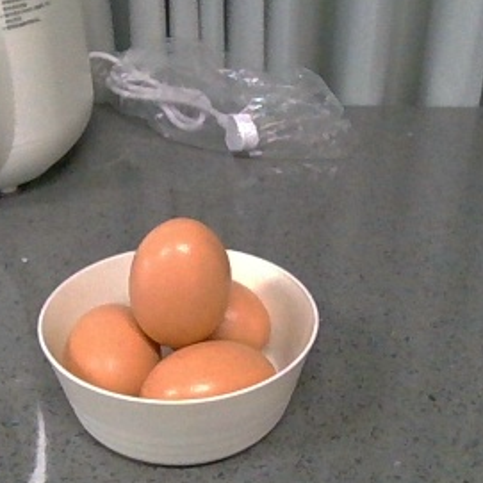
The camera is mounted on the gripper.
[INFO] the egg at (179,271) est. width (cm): 4.1
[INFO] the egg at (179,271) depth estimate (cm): 27.8
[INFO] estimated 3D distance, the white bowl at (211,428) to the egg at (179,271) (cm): 6.2
